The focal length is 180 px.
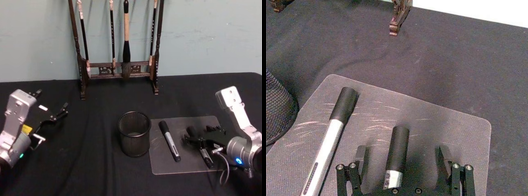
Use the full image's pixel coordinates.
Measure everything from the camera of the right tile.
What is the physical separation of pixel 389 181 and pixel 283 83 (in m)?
0.205

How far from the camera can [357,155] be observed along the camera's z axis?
0.490ft

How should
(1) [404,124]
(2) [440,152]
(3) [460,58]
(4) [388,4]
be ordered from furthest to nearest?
(4) [388,4] → (3) [460,58] → (1) [404,124] → (2) [440,152]

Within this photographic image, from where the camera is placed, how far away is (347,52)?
0.288 meters

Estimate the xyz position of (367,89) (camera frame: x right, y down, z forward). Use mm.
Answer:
(-40, -12, 245)

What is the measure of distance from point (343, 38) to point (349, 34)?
1.5 cm

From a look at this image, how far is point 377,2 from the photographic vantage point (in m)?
0.368

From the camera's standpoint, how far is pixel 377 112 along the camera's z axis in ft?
0.737

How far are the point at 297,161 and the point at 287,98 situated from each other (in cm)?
7.5

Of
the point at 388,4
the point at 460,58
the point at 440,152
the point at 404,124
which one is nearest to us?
the point at 440,152

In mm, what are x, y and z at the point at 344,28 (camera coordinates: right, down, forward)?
(-96, -128, 323)

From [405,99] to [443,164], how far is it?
0.107 m

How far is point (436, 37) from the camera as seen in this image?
305 millimetres

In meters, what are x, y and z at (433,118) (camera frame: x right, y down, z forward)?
(0.045, 0.025, 0.220)

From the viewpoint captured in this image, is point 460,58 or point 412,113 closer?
point 412,113

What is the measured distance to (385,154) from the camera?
196 millimetres

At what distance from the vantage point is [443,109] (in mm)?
228

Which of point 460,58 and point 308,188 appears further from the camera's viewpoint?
point 460,58

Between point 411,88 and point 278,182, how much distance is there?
18.6cm

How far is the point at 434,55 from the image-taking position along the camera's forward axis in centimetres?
28.2

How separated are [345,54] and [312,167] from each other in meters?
0.177

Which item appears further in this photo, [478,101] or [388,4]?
[388,4]

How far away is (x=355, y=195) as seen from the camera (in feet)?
0.372
